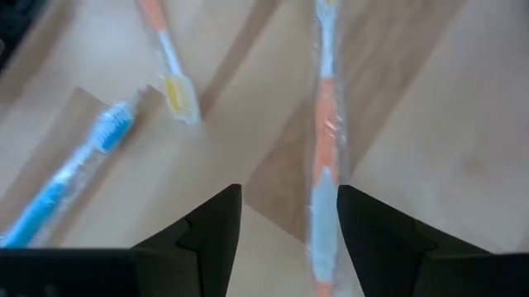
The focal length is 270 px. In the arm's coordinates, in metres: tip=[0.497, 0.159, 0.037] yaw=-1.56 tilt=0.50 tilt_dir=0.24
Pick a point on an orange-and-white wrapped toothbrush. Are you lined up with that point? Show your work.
Orange-and-white wrapped toothbrush: at (325, 157)
Going straight down, the gripper lands at: (292, 192)
Error right in the picture ≈ 0.018 m
Error up in the picture ≈ 0.020 m
Picture right, in the arm's axes = (cos(yaw), sin(yaw)) = (cos(-1.56), sin(-1.56)) = (0.011, -1.000)
Picture up, in the arm's axes = (-sin(yaw), cos(yaw)) = (1.000, 0.011)
Move = error right × picture right + error up × picture up = 0.018 × (0.011, -1.000) + 0.020 × (1.000, 0.011) = (0.020, -0.018) m
New position = tip + move = (0.497, 0.159) + (0.020, -0.018) = (0.517, 0.141) m
Distance to move = √(0.020² + (-0.018)²) = 0.027 m
Lined up (within 0.02 m)? 0.027 ≥ 0.02, so no
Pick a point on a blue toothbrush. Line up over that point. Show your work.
Blue toothbrush: at (74, 178)
Going straight down, the gripper lands at: (292, 192)
Error right in the picture ≈ -0.135 m
Error up in the picture ≈ 0.007 m
Picture right, in the arm's axes = (cos(yaw), sin(yaw)) = (cos(-1.56), sin(-1.56)) = (0.011, -1.000)
Picture up, in the arm's axes = (-sin(yaw), cos(yaw)) = (1.000, 0.011)
Move = error right × picture right + error up × picture up = -0.135 × (0.011, -1.000) + 0.007 × (1.000, 0.011) = (0.006, 0.135) m
New position = tip + move = (0.497, 0.159) + (0.006, 0.135) = (0.503, 0.294) m
Distance to move = √(0.006² + 0.135²) = 0.135 m
Lined up already (within 0.02 m)? 0.135 ≥ 0.02, so no
